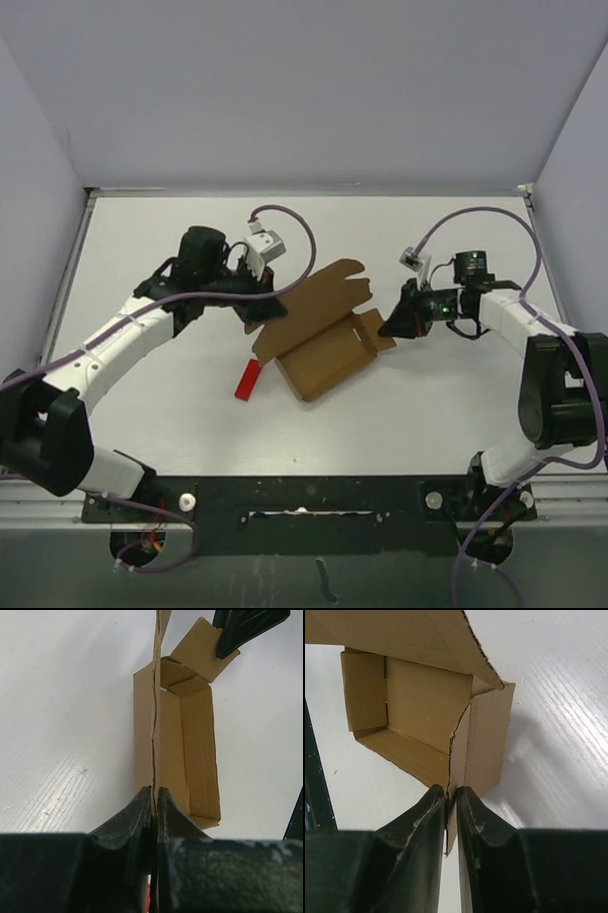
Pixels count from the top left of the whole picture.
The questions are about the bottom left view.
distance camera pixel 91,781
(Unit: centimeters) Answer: 30.9 cm
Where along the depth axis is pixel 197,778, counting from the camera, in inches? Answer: 12.7 in
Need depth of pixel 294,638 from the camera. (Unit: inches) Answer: 17.1 in
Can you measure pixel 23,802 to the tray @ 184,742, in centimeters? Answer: 21.0 cm
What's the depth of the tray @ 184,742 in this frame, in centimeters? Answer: 33.6 cm
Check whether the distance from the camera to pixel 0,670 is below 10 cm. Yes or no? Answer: no
